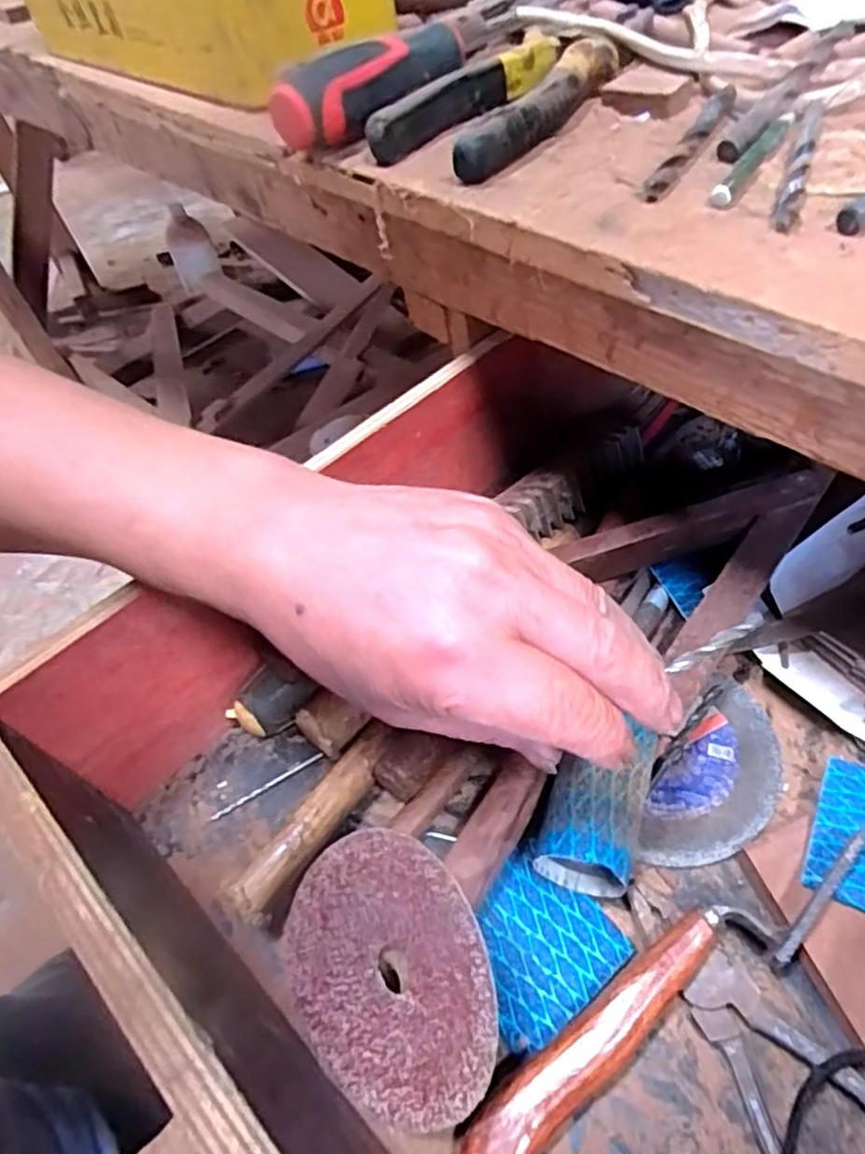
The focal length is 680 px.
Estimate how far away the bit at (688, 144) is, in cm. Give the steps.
Edges: (734, 87), (646, 202)
True size ≈ 6.0 cm
Size in pixels = √((734 - 646)² + (202 - 87)²) = 145 px
Distance = focal length · true size / size in pixels = 680 · 6.0 / 145 = 28.1 cm
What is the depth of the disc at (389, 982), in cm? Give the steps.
Edges: (353, 832), (429, 1135)
True size ≈ 11.0 cm
Size in pixels = √((429 - 353)² + (1135 - 832)²) = 312 px
Distance = focal length · true size / size in pixels = 680 · 11.0 / 312 = 24.0 cm
